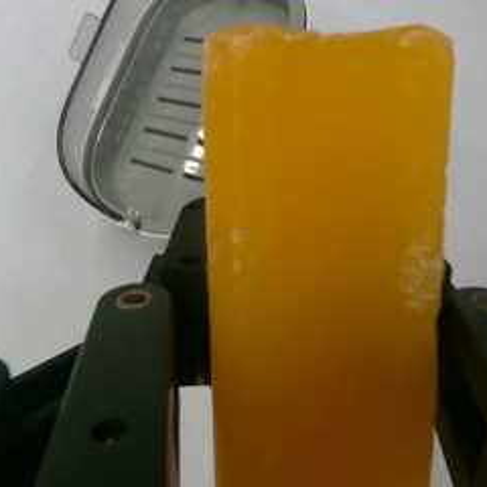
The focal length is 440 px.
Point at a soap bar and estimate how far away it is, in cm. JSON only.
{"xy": [327, 104], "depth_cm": 6.7}
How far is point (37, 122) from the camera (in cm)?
24.6
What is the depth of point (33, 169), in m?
0.242
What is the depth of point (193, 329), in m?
0.087
